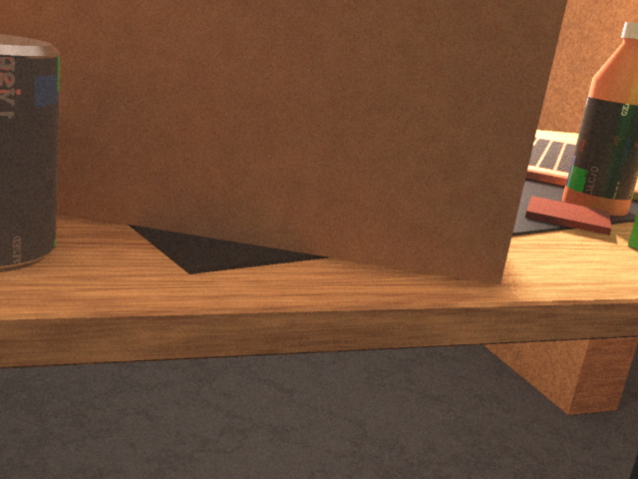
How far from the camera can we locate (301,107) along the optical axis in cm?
39.5

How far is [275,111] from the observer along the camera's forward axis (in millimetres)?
397

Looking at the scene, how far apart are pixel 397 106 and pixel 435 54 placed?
0.113 feet

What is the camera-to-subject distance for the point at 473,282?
1.380 feet

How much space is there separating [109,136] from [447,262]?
0.711 ft

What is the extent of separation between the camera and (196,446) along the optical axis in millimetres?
1742

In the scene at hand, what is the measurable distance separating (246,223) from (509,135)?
0.161 meters

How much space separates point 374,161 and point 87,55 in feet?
0.586

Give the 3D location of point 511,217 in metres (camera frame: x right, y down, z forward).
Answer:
(0.112, -0.013, 0.402)

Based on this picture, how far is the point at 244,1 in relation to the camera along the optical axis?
381 mm

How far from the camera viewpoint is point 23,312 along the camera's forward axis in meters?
0.300

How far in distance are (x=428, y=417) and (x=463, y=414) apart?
0.394ft

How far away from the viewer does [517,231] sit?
541 millimetres

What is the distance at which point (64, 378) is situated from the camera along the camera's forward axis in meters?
1.951

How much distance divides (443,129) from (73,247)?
21.9 cm

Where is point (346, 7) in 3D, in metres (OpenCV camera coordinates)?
(0.015, -0.127, 0.377)

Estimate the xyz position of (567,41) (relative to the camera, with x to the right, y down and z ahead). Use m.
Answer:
(0.779, -0.620, 2.181)

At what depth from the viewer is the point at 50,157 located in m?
0.342
